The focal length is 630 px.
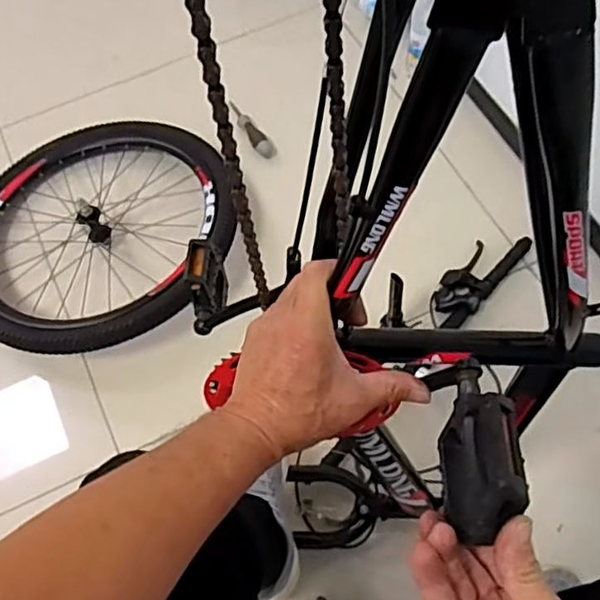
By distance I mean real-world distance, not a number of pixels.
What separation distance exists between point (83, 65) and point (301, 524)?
1.192m

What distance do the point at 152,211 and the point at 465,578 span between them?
992mm

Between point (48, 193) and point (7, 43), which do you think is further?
point (7, 43)

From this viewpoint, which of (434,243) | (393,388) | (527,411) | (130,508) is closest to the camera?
(130,508)

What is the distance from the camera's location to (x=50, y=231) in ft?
3.962

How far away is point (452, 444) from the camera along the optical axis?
1.422 feet

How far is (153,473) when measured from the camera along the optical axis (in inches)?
14.12

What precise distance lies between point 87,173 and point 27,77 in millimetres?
408

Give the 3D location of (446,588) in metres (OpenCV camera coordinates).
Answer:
(0.087, 0.172, 0.372)

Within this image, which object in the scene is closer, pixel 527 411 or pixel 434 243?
pixel 527 411

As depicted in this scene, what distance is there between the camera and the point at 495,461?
0.372 meters

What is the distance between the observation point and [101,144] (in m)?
1.314

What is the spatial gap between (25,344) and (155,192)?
0.413 metres

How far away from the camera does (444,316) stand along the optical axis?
1.107 metres

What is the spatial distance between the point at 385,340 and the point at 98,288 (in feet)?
2.247

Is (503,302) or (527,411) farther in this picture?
(503,302)

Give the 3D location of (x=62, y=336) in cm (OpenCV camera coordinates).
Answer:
(-38.3, 6.0, 100.9)

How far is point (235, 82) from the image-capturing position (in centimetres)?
134.3

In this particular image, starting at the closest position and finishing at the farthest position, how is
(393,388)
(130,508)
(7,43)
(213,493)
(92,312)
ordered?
(130,508) → (213,493) → (393,388) → (92,312) → (7,43)

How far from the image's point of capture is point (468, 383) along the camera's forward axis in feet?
1.445

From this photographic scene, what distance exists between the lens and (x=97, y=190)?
1.259 meters

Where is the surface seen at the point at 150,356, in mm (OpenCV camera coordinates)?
(-268, 101, 1119)

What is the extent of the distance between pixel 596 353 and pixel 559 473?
0.482 meters
